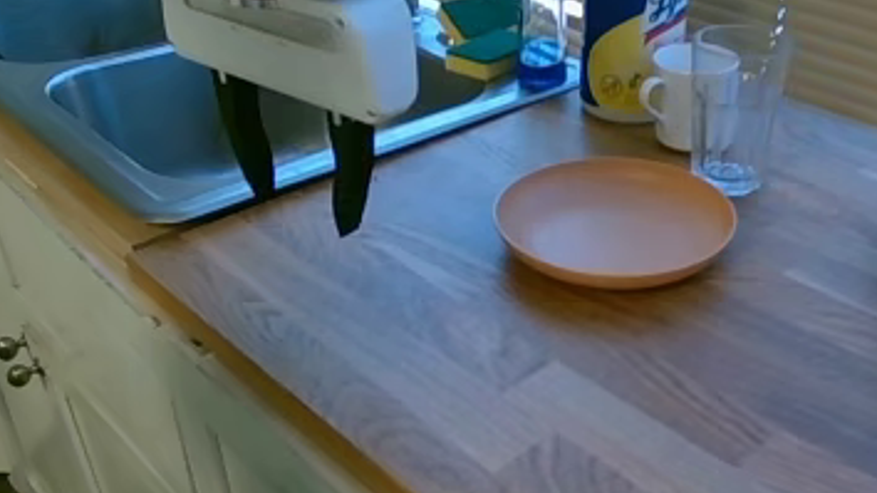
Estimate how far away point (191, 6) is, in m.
0.628
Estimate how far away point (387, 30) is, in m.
0.554
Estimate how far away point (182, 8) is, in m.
0.635
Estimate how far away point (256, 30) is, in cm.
60.0
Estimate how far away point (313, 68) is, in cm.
58.3
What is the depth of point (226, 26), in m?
0.615
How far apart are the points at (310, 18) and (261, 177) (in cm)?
16.0
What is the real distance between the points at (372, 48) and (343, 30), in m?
0.020
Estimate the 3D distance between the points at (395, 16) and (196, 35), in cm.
16.4
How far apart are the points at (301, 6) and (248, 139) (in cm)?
14.9
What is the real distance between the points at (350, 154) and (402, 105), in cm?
6.0
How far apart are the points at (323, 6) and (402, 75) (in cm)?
5.9
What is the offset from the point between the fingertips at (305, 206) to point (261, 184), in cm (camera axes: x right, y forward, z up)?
-3.5, 1.2, 1.7
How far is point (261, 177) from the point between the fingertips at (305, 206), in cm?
4.2
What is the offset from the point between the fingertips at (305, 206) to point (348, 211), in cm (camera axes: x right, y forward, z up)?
3.7, -3.7, -0.5
